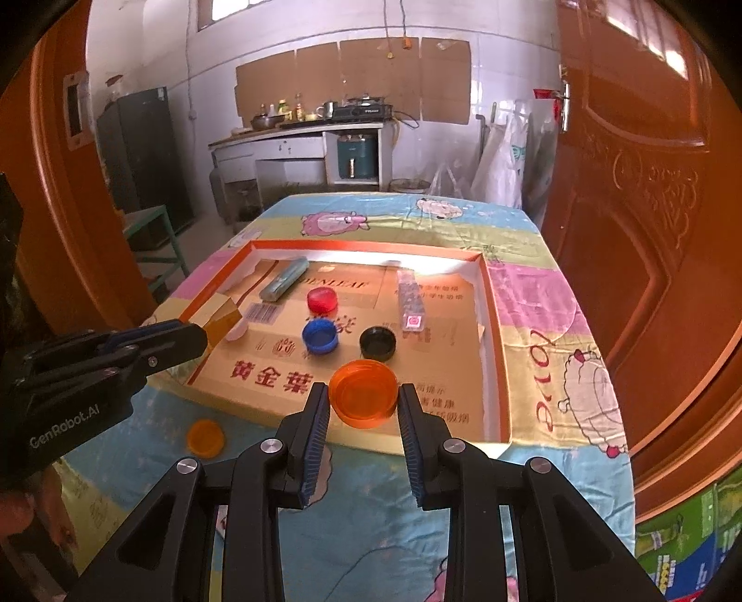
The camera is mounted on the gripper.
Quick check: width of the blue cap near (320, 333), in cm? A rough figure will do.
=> It's about 3 centimeters across.
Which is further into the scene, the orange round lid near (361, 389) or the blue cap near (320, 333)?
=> The blue cap is the farther one.
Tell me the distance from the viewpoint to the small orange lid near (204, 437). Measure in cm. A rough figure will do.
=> About 18 centimeters.
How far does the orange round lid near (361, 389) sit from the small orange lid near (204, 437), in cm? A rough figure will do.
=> Approximately 15 centimeters.
